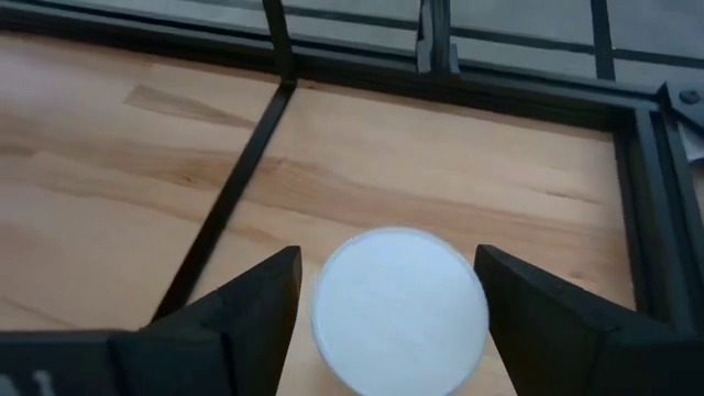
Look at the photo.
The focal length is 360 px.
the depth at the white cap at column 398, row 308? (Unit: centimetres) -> 8.0 cm
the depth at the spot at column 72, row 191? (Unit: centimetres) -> 19.5 cm
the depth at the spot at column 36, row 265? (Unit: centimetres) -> 17.2 cm
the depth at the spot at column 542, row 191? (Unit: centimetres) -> 18.4 cm
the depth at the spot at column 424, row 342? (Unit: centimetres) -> 7.8 cm
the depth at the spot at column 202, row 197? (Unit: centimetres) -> 19.0 cm
